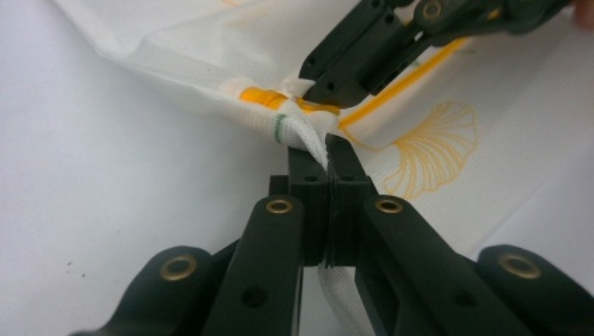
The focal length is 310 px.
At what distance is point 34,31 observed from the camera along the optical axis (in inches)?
6.71

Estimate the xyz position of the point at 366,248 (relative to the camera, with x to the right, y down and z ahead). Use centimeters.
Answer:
(1.6, 1.9, 7.2)

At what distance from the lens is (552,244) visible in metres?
0.127

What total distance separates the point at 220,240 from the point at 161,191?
0.035 m

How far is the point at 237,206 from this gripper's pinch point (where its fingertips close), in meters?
0.042

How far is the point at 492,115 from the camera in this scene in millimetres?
155

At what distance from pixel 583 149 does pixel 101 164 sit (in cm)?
22.9

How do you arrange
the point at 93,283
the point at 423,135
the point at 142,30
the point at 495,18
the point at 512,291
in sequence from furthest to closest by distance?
the point at 142,30 > the point at 423,135 > the point at 93,283 > the point at 495,18 > the point at 512,291

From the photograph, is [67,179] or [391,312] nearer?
[391,312]

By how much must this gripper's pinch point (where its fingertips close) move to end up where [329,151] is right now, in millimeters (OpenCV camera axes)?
(4, 0, -23)

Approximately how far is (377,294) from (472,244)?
0.081 m

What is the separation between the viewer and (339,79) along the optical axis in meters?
0.102

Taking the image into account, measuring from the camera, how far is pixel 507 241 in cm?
12.6

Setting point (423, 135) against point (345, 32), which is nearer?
point (345, 32)

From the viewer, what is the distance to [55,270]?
0.115 metres

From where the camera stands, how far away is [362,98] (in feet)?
0.351

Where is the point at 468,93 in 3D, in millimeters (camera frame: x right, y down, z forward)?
(92, -40, 162)

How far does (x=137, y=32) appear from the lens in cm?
17.2

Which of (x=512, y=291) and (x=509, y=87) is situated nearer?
(x=512, y=291)

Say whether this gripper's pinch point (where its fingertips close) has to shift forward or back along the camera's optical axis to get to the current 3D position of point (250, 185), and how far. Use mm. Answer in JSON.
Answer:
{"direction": "forward", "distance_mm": 26}

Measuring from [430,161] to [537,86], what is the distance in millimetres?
85

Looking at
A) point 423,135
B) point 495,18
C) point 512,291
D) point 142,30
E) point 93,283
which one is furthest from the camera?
point 142,30

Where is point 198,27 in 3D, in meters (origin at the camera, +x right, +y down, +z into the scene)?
(-0.055, -0.079, 0.169)

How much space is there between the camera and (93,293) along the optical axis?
0.112m

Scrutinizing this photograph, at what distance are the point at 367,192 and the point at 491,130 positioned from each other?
4.50 inches

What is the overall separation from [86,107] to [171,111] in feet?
0.139

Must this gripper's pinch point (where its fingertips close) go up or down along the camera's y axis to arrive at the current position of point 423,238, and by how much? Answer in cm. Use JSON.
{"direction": "down", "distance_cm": 1.9}
